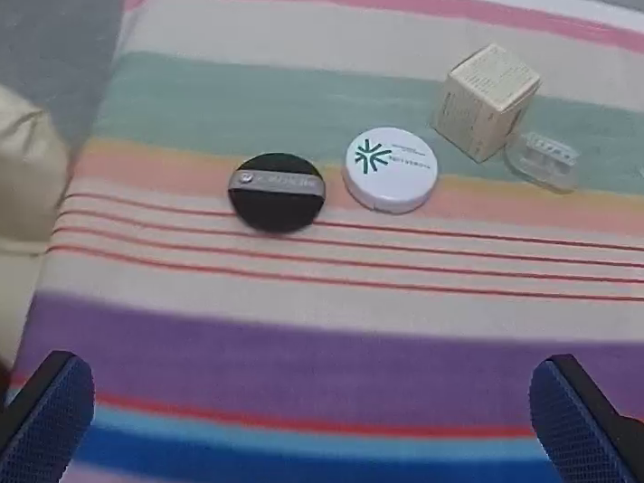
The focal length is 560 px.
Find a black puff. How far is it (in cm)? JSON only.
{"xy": [276, 204], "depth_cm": 31.7}
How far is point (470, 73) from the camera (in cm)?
32.6
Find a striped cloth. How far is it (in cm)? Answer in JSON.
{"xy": [403, 307], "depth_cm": 29.7}
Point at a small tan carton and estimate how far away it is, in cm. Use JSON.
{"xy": [485, 101], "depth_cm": 31.7}
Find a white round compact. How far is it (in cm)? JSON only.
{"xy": [392, 169], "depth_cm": 32.7}
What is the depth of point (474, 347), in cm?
28.5
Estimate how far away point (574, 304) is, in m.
0.300
